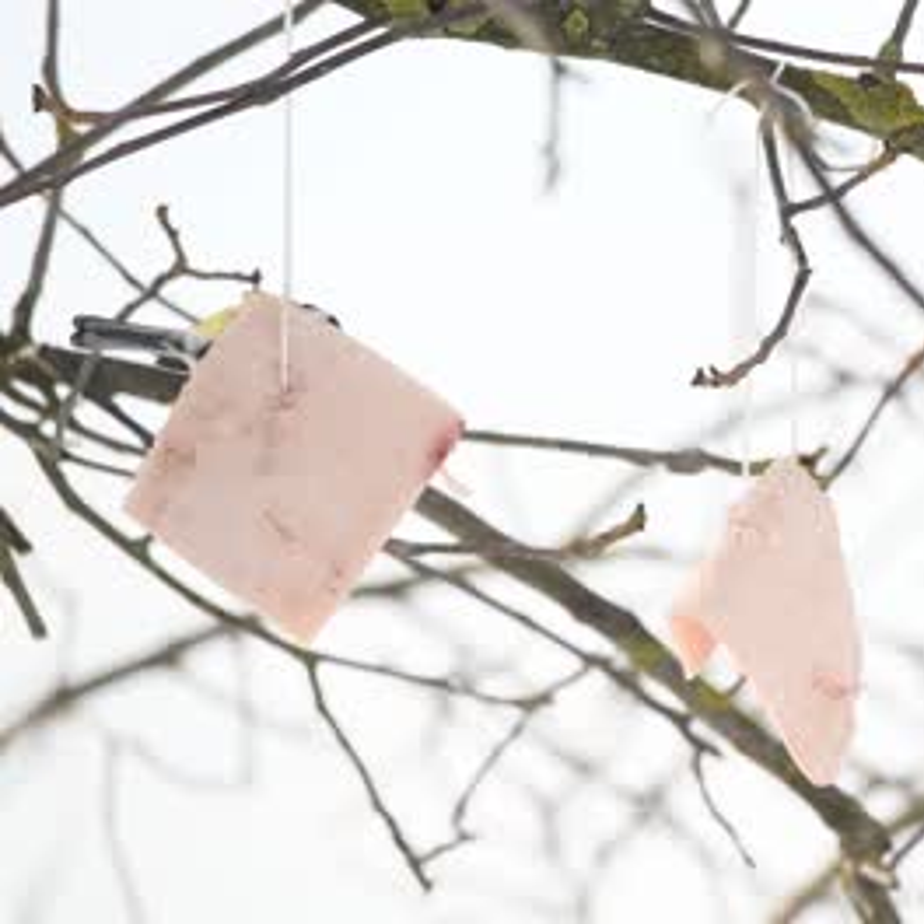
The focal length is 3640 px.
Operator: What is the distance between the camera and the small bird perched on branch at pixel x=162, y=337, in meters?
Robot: 1.71 metres.
